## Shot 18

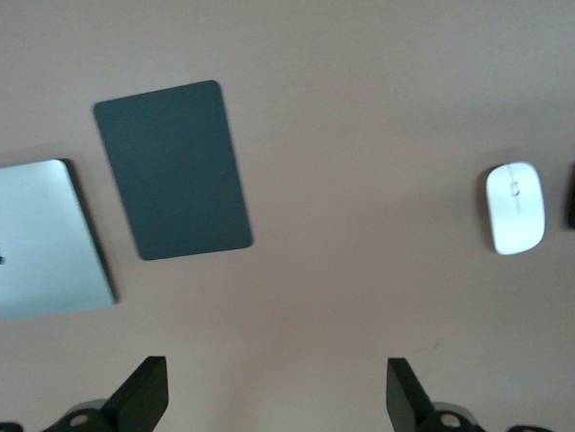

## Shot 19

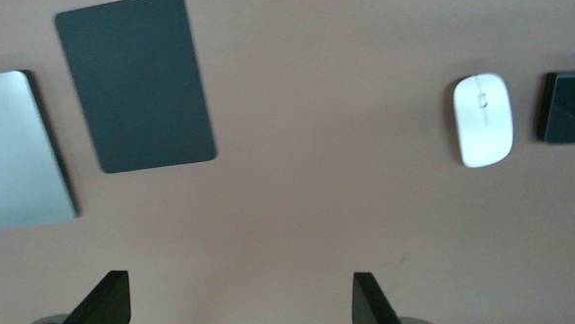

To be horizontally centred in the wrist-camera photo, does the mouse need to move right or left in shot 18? left
